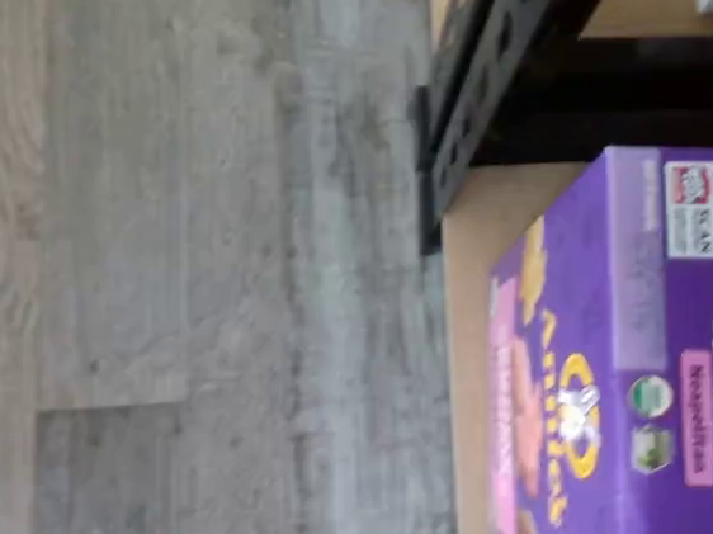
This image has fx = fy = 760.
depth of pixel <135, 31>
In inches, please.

19.3 in

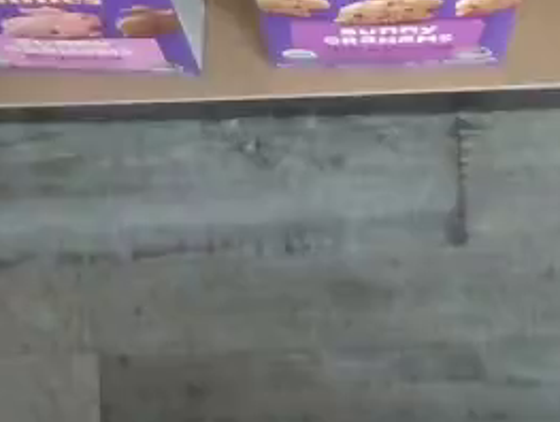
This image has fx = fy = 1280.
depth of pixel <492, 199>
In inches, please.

32.5 in

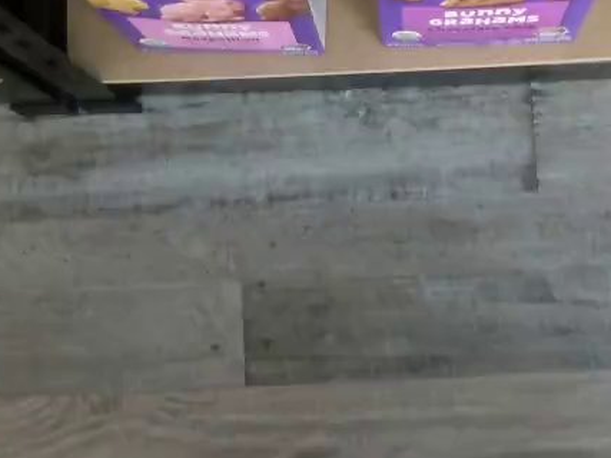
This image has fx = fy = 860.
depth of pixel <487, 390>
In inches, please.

26.0 in

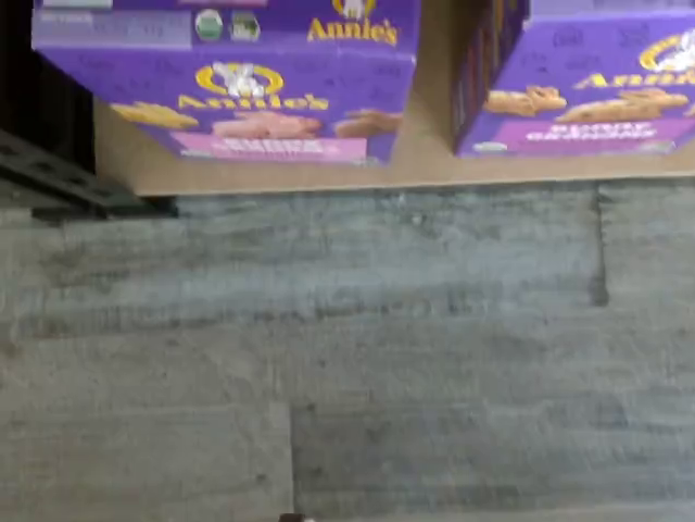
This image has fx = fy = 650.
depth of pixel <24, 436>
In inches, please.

19.4 in

